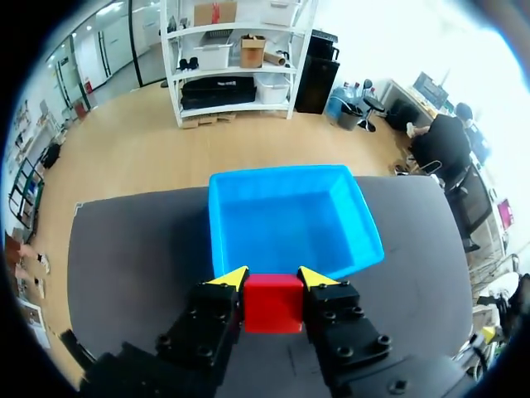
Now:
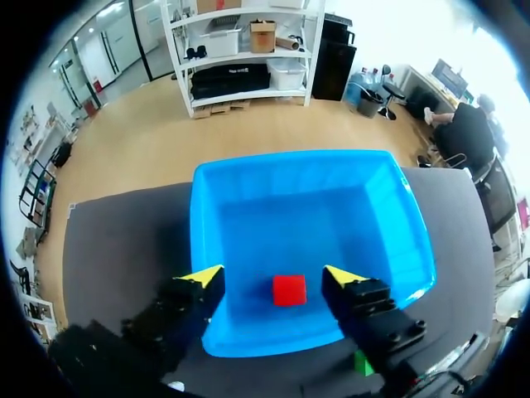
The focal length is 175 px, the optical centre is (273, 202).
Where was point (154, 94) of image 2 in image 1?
[143, 100]
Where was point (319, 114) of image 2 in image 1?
[300, 126]
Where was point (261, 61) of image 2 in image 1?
[248, 75]
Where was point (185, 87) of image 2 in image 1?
[175, 97]
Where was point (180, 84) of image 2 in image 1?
[171, 94]
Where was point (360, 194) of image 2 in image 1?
[326, 199]
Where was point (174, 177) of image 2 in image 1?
[163, 185]
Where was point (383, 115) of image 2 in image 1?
[363, 127]
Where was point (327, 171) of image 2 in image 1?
[300, 183]
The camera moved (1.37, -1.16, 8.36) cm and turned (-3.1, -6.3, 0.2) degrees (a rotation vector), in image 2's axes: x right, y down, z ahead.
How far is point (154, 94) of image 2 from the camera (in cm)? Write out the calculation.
Match in image 1: (143, 100)
Lens distortion: too large to triangulate
Depth ≈ 162.8 cm
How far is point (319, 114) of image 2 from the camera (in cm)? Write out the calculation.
Match in image 1: (300, 126)
Lens distortion: too large to triangulate
Depth ≈ 141.0 cm
